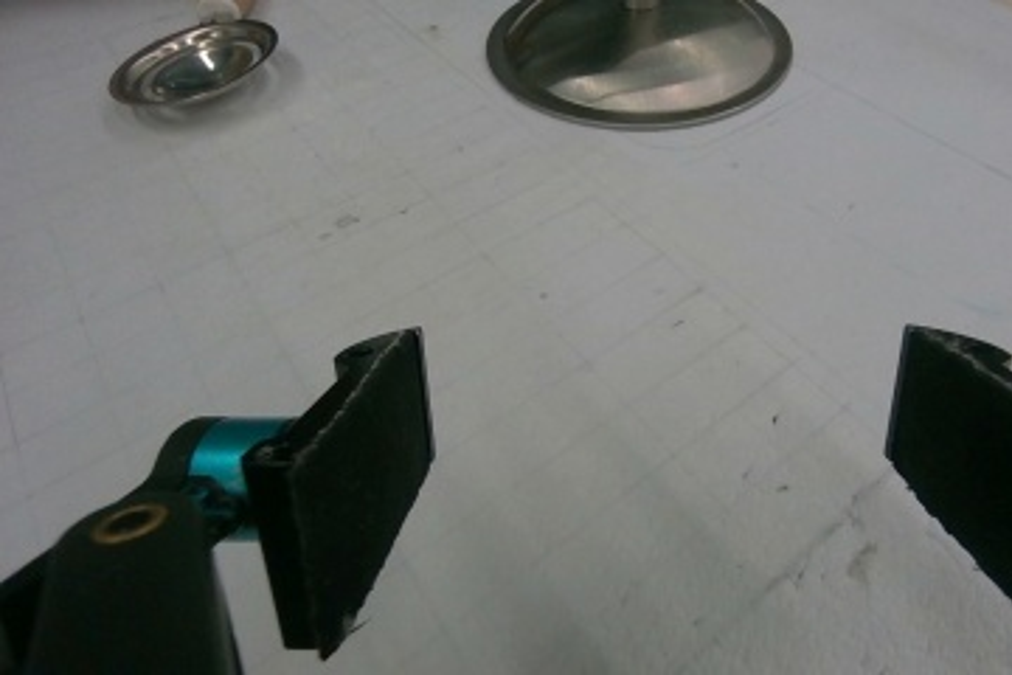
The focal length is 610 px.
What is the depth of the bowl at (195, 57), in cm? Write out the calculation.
Actual size ≈ 7.5 cm
Opposite edges: (114, 97), (276, 32)
Size in the image = √((276 - 114)² + (97 - 32)²) = 175 px
Distance from the camera = focal length · actual size / size in the image = 610 · 7.5 / 175 = 26.1 cm
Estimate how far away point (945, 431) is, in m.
0.088
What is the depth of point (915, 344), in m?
0.093
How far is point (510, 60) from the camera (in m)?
0.287
